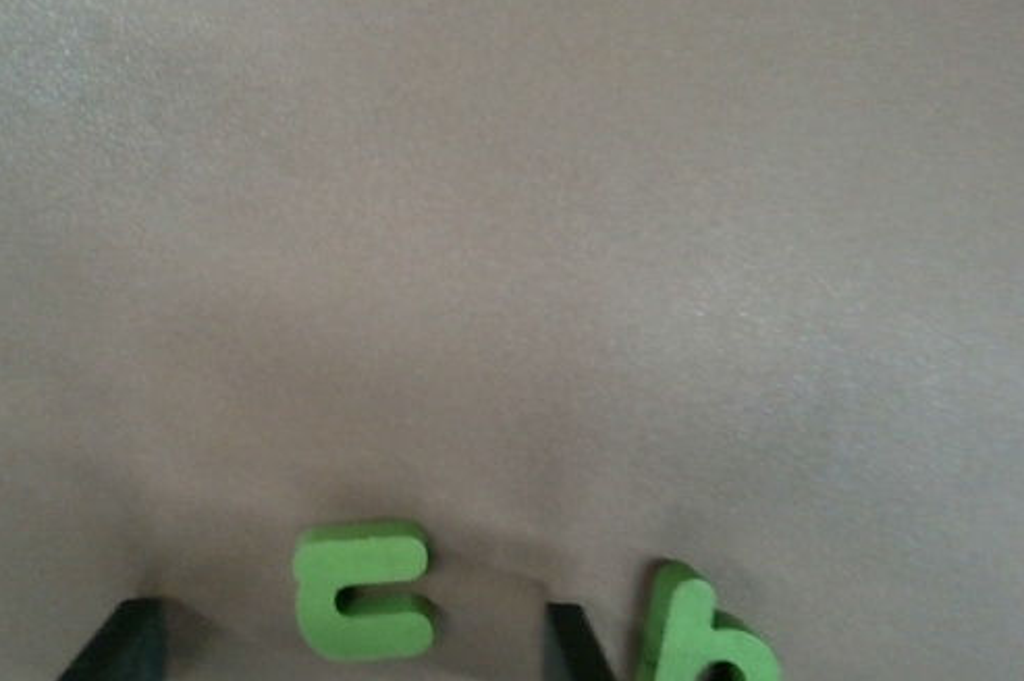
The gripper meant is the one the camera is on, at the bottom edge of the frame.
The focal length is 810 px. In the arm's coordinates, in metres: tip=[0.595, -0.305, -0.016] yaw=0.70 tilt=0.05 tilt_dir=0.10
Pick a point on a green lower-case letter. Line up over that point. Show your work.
Green lower-case letter: at (364, 555)
Where the gripper would land: (350, 661)
Gap right in the image ≈ 0.003 m
Gap up in the image ≈ 0.029 m
Image right, in the arm's axes = (cos(yaw), sin(yaw)) = (cos(0.70), sin(0.70)) = (0.765, 0.644)
Image up, in the arm's axes = (-sin(yaw), cos(yaw)) = (-0.644, 0.765)
Move = gap right · image right + gap up · image up = 0.003 · (0.765, 0.644) + 0.029 · (-0.644, 0.765) = (-0.016, 0.024) m
New position = tip + move = (0.595, -0.305) + (-0.016, 0.024) = (0.579, -0.281) m
Length of the move = √((-0.016)² + 0.024²) = 0.029 m
Lined up before moving (within 0.02 m)? 0.029 ≥ 0.02, so no
